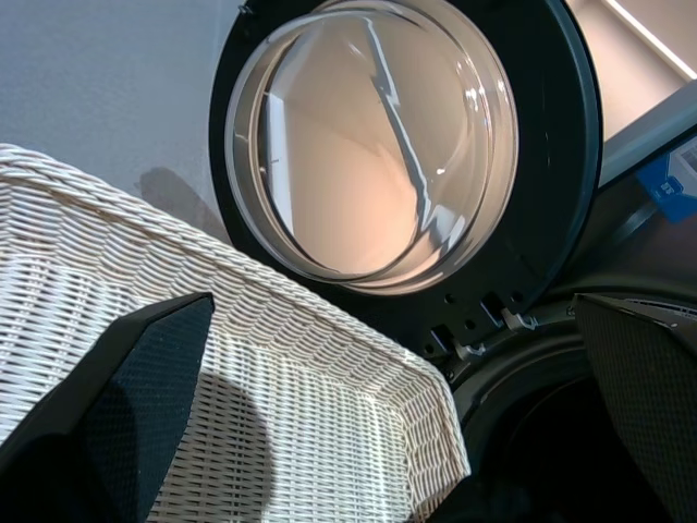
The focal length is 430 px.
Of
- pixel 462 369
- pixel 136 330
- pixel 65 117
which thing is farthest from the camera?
pixel 65 117

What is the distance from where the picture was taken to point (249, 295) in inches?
11.99

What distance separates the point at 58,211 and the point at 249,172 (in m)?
0.220

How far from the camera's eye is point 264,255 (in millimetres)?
436

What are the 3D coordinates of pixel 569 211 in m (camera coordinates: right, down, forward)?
(0.182, -0.043, 0.346)

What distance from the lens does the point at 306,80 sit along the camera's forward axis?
400mm

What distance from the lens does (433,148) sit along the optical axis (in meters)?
0.368

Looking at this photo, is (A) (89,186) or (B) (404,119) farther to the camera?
(B) (404,119)

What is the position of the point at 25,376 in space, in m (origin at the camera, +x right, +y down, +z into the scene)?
(-0.172, 0.060, 0.227)

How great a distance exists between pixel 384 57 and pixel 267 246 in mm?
199

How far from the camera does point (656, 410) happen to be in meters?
0.080

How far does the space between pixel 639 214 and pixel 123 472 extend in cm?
41.7

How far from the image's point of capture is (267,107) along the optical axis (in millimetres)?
417

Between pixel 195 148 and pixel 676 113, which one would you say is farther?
pixel 195 148

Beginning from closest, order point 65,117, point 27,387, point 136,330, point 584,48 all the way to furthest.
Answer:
point 136,330, point 27,387, point 584,48, point 65,117

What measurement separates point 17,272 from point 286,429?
213mm

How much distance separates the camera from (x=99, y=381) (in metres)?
0.067

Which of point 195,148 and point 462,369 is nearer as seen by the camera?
point 462,369

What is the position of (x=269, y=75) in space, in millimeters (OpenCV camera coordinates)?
(-72, -178, 400)

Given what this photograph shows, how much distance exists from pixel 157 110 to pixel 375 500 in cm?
82.5

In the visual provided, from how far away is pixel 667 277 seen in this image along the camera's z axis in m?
0.342

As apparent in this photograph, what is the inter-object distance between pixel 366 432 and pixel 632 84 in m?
0.409

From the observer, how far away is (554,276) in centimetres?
37.3
